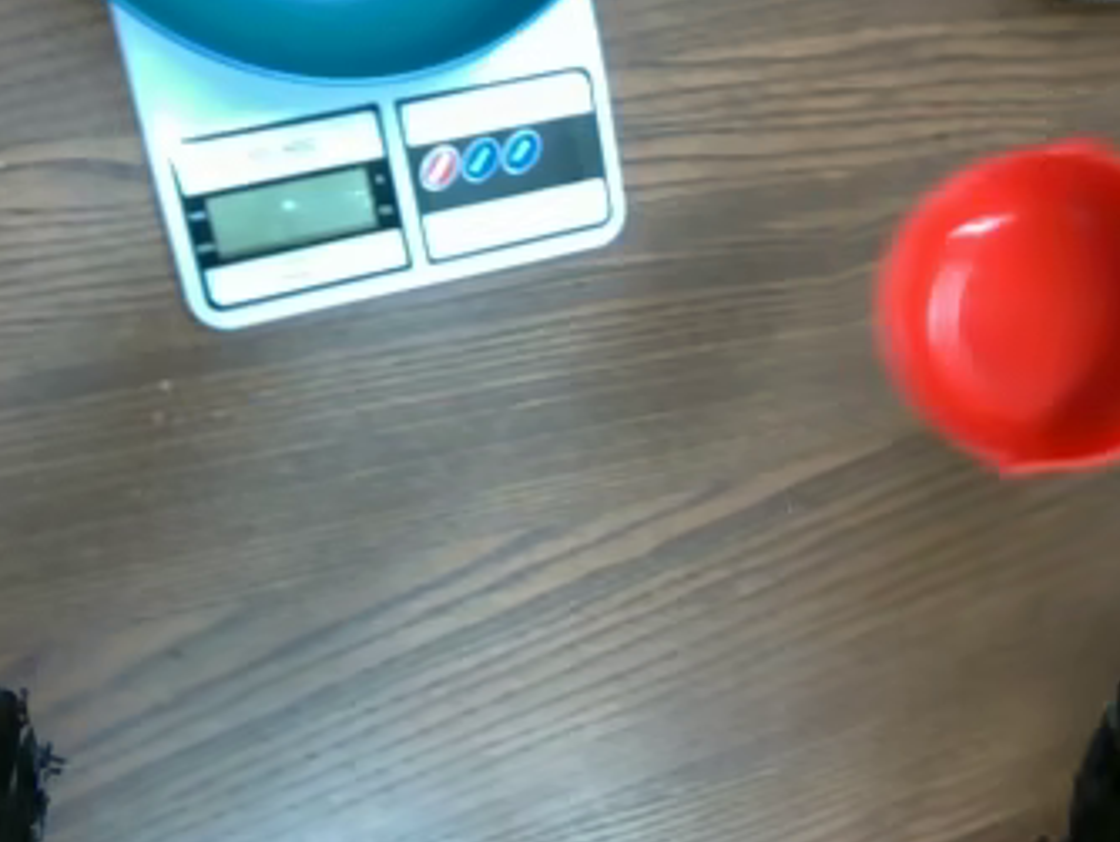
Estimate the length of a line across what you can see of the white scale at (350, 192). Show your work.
True span ≈ 15.2 cm
Opposite edges: (153, 175), (604, 74)
Span in the image = √((604 − 153)² + (175 − 74)²) = 462 px
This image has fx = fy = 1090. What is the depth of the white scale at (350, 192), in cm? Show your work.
Depth = focal length × true span ÷ span in the image = 1090 × 15.2 ÷ 462 = 35.9 cm
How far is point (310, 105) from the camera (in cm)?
34.9
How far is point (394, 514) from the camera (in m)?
0.392
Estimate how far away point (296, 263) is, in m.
0.359
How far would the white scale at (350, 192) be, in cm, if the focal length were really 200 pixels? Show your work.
Depth = focal length × true span ÷ span in the image = 200 × 15.2 ÷ 462 = 6.6 cm
